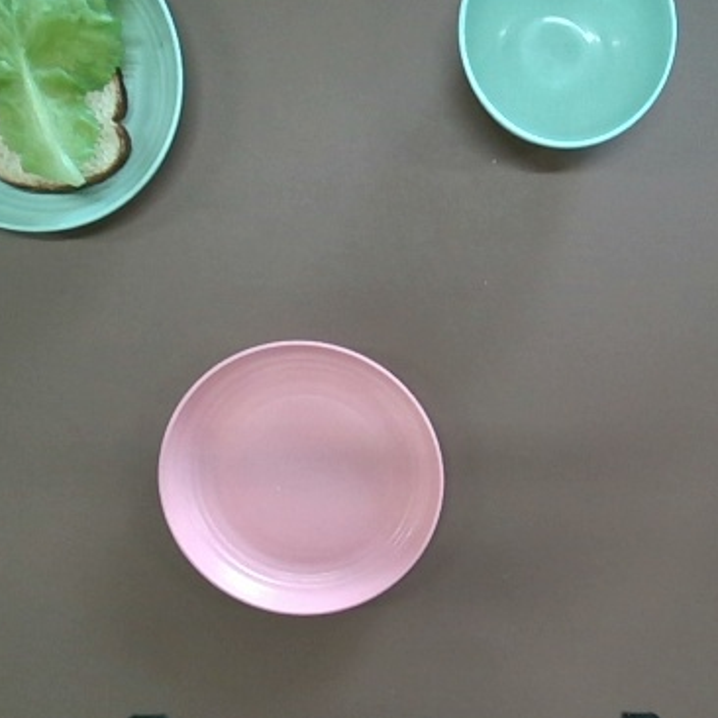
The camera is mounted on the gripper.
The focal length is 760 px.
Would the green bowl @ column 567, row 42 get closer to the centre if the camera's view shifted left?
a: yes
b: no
b
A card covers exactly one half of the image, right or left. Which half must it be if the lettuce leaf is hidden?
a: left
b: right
a
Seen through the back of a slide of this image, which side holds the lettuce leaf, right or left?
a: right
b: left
a
